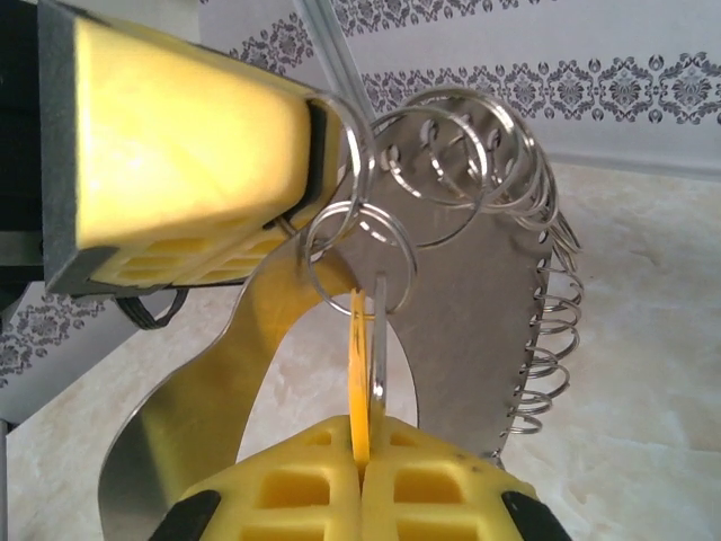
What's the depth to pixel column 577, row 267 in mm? 406
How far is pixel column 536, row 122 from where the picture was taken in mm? 563
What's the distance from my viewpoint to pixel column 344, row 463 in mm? 71
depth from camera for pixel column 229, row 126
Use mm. 63
